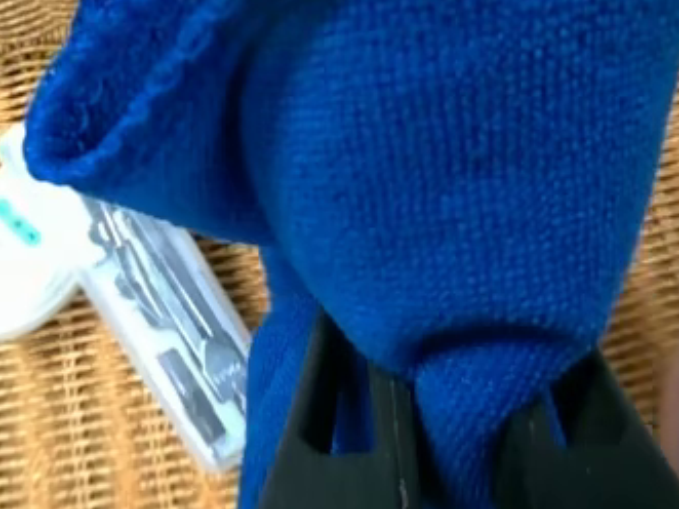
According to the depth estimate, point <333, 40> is 7.7 cm from the camera.
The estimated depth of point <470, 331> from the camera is 8.5 cm.
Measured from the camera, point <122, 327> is 21.1 cm away.
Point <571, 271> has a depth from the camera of 8.3 cm.
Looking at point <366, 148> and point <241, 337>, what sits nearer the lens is point <366, 148>.
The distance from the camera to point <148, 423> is 23.9 cm.
